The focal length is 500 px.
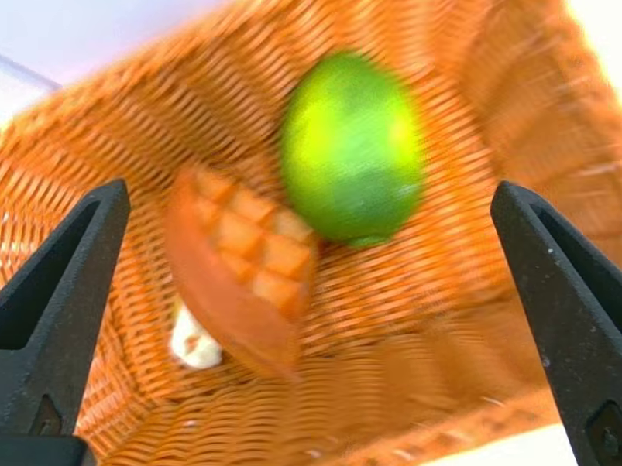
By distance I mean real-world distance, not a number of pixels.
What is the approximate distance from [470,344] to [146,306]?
0.17 meters

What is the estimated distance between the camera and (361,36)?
23.3 centimetres

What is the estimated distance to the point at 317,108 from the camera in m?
0.21

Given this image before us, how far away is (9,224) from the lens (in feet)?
0.83

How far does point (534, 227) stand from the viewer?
0.11 metres

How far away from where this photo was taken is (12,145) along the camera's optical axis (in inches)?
8.91

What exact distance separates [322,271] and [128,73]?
0.447 ft

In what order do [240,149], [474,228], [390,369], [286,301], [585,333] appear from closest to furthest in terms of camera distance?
1. [585,333]
2. [286,301]
3. [390,369]
4. [474,228]
5. [240,149]

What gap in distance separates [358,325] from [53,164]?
0.18 meters

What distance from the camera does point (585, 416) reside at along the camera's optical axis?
88 millimetres

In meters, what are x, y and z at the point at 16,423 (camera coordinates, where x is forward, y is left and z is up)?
(0.064, 0.039, -0.025)

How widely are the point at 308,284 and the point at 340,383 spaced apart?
0.163 feet

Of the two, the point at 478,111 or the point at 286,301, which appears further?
the point at 478,111

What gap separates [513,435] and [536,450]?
97mm

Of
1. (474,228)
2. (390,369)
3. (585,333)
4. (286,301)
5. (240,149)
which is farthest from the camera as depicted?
(240,149)

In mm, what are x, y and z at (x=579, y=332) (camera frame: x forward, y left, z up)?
(90, -45, -17)

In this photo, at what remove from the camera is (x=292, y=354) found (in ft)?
0.67

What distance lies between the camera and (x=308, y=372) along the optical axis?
253 millimetres

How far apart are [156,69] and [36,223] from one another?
0.390ft

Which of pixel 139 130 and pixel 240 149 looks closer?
pixel 139 130

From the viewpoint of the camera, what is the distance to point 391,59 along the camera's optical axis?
249 mm

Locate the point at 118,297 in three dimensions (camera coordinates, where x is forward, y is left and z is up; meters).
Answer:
(0.289, 0.114, -0.038)
